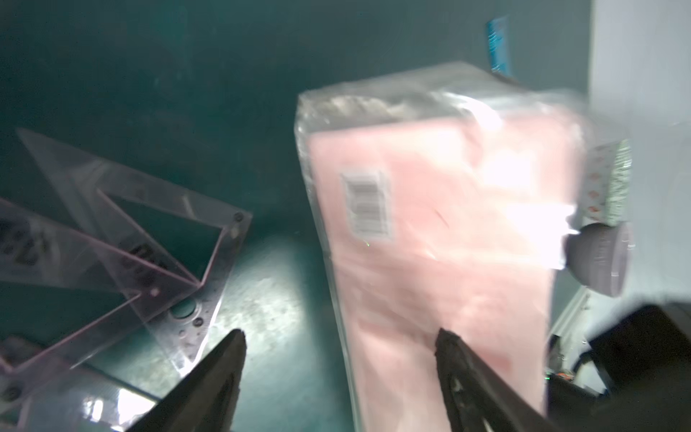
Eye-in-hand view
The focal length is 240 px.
- is the spot at (78, 175) further away than 4 centimeters from cam
Write 1 for yes and 0 for no.
= 1
- is the spot at (231, 264) further away than 5 centimeters from cam
Write 1 for yes and 0 for no.
= 1
- is the spot at (59, 413) further away than 4 centimeters from cam
Write 1 for yes and 0 for no.
= 1
- is the spot at (190, 62) further away than 20 centimeters from cam
Write 1 for yes and 0 for no.
= 0
